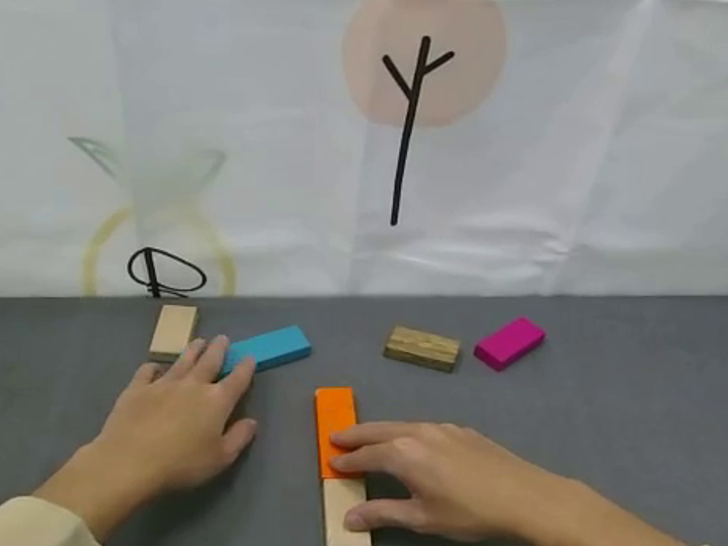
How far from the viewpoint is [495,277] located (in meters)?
0.675

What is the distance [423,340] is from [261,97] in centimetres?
25.1

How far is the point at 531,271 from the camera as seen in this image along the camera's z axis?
673 mm

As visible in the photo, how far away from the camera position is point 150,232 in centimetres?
60.5

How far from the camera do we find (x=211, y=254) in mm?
633

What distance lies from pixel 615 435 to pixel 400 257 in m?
0.241

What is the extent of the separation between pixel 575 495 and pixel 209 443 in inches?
8.84

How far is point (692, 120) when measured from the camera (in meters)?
0.586

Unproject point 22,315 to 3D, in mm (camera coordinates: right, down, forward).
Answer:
(-296, 41, 624)

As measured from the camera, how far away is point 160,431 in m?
0.433

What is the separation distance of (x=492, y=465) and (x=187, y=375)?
0.727 ft

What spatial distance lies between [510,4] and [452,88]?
6.7 cm

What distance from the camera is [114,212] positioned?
23.56 inches

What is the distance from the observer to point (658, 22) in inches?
21.12

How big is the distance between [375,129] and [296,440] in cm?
26.4

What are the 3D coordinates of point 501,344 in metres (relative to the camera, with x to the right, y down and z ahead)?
(0.117, 0.069, 0.624)

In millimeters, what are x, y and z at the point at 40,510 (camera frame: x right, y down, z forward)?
(-161, 131, 346)

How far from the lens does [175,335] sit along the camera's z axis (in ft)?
1.994
